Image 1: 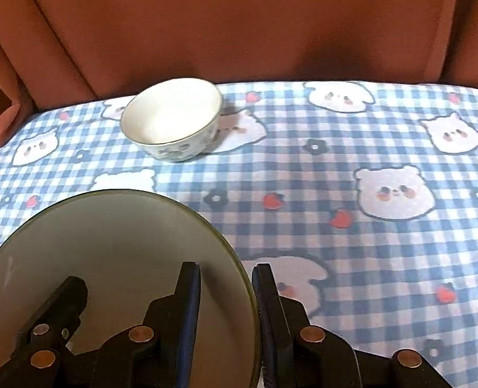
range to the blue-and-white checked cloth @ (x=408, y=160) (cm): 37.2
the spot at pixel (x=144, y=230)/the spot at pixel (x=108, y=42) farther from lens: spot at pixel (x=108, y=42)
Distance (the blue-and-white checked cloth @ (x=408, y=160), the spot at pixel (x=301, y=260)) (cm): 20.2
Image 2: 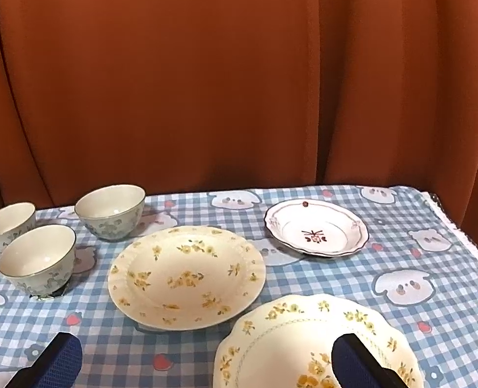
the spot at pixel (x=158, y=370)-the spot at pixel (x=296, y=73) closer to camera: spot at pixel (x=158, y=370)
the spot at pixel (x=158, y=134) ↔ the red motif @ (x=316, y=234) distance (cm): 35.3
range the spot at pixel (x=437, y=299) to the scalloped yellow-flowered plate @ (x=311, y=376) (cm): 25.7
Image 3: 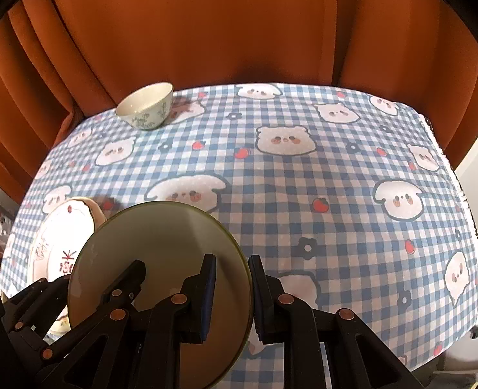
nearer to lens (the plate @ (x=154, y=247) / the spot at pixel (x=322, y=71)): plate @ (x=154, y=247)
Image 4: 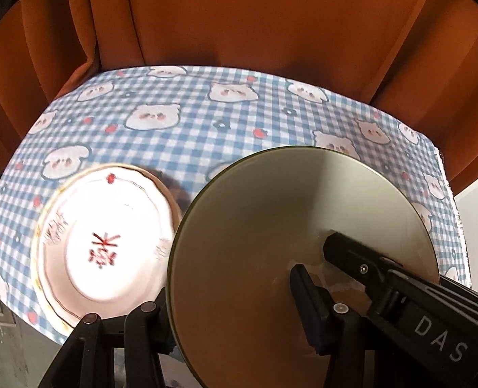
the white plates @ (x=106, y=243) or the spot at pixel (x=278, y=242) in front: spot at pixel (x=278, y=242)
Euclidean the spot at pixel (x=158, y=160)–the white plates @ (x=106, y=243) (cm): 14.1
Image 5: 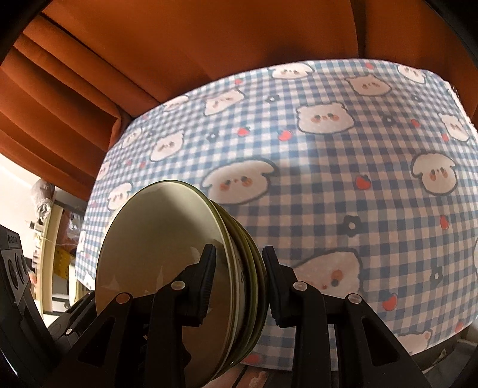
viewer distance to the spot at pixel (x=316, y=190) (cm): 23.0
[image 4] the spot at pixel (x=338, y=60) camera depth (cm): 37.5
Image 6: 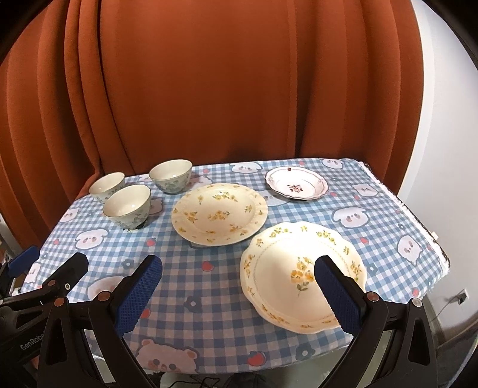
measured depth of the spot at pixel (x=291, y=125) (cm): 56.5
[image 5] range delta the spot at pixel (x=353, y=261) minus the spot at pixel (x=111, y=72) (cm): -14.8
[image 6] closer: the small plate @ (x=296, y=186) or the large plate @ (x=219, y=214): large plate
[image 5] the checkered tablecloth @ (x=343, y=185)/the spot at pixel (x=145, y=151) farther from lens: spot at pixel (x=145, y=151)
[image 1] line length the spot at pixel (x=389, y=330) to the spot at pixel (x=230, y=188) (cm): 23.4
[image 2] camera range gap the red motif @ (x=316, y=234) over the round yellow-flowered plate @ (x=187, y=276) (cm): 10.5
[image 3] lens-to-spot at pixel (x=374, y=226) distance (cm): 22.5
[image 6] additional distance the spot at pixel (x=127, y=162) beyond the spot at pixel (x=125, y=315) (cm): 51.9
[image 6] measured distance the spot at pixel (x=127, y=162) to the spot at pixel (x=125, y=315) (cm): 66.2
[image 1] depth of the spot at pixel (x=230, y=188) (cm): 37.4
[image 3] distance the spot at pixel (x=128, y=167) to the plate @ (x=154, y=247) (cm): 24.5
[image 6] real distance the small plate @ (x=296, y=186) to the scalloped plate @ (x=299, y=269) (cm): 27.4
